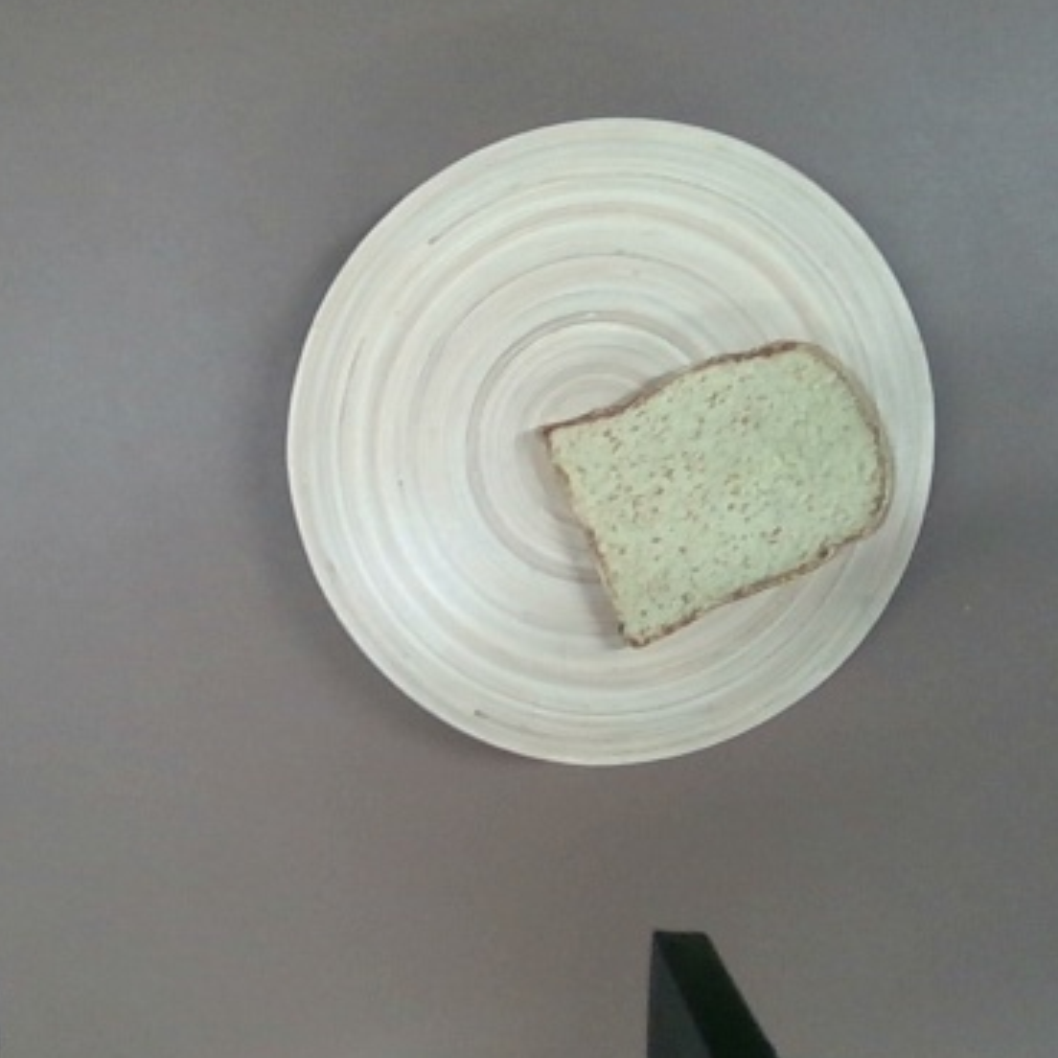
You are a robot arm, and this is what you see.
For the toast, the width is 143 millimetres.
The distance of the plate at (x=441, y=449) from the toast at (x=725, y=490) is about 138 millimetres.
